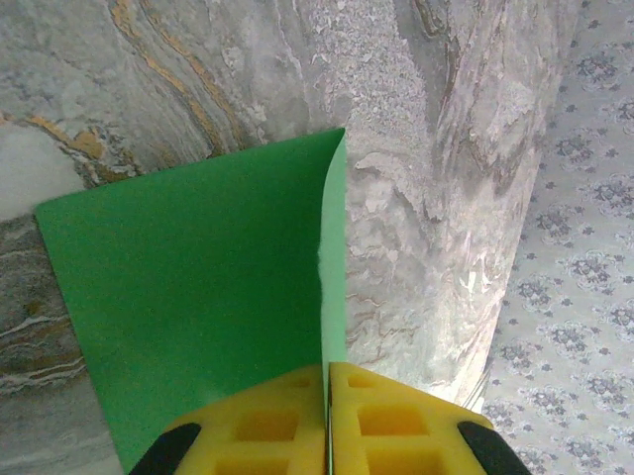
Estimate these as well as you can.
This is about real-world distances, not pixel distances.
As the crow flies, the point at [208, 431] to the point at [154, 320] is four centimetres.
The distance from the camera to the point at [579, 336] is sixty centimetres.
Taking depth into account, the point at [209, 362] and the point at [467, 152] are twenty-three centimetres apart.
The point at [154, 320] appears at a camera distance of nine centimetres.
The camera depth at the point at [209, 362] is ten centimetres.
Comparing the point at [467, 152] and the point at [359, 373], the smaller distance from the camera belongs to the point at [359, 373].
